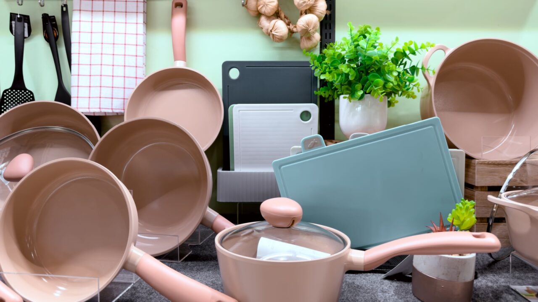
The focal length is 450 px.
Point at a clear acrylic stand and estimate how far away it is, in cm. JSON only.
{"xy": [505, 147], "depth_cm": 90.0}
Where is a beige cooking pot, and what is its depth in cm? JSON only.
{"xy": [313, 256], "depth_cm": 56.1}
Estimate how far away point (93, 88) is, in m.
1.028
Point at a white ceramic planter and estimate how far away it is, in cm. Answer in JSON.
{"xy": [443, 277], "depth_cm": 61.0}
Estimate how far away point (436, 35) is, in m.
1.060
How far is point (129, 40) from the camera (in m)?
1.048
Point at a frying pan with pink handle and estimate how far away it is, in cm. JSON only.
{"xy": [161, 179], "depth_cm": 86.2}
